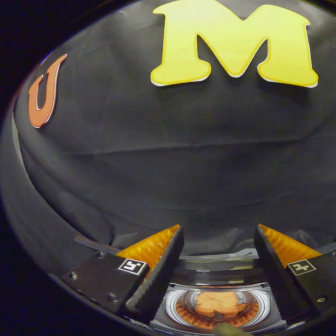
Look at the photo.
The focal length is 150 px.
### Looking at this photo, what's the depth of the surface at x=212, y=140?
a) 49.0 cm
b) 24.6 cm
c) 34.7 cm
c)

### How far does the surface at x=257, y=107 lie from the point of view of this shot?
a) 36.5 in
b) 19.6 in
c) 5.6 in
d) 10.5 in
d)

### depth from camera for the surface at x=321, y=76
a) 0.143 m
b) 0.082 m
a)

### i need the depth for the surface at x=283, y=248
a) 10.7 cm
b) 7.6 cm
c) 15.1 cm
b)

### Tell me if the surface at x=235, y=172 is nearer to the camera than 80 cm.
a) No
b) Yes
b)

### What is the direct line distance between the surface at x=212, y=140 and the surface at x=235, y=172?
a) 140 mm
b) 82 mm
a)

